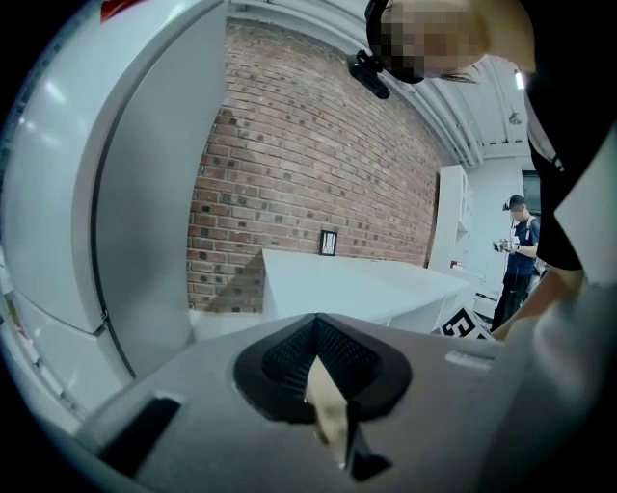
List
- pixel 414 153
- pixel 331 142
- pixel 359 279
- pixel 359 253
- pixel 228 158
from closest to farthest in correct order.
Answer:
pixel 359 279 → pixel 228 158 → pixel 331 142 → pixel 359 253 → pixel 414 153

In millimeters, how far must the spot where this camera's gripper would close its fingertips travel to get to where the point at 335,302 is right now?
259

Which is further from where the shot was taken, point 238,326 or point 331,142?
point 331,142

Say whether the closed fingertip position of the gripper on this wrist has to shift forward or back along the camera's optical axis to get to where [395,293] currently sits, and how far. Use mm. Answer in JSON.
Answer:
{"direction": "forward", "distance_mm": 349}

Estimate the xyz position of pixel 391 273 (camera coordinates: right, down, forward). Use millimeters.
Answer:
(420, 169, 709)

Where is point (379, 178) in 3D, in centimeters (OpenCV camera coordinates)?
(50.5, -48.9, 99.9)

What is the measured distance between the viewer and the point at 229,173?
2.035ft

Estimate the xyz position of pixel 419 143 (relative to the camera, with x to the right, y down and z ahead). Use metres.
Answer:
(1.173, -1.087, 1.193)

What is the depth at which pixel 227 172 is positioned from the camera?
614mm

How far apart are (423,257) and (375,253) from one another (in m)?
0.89

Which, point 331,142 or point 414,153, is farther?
point 414,153

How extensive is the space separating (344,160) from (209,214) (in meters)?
0.85

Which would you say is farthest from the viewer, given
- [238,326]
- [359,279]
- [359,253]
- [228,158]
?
[359,253]

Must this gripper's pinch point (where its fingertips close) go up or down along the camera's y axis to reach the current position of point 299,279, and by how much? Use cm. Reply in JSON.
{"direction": "down", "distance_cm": 6.3}

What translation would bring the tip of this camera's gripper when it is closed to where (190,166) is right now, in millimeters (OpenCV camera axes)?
(-484, -351, 314)

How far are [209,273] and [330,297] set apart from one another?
0.64 meters

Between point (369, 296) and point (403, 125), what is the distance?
1640 mm

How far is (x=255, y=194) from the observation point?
0.69 meters

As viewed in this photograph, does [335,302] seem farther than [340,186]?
No

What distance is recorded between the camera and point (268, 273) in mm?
426

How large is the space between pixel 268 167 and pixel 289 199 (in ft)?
0.68

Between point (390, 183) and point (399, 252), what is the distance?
2.057 feet

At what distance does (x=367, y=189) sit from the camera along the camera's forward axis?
0.97 m

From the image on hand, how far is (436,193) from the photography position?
1427 millimetres

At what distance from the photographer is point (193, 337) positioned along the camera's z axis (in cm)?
57.4

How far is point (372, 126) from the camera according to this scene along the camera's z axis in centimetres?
91.1

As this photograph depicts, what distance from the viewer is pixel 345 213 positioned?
921mm
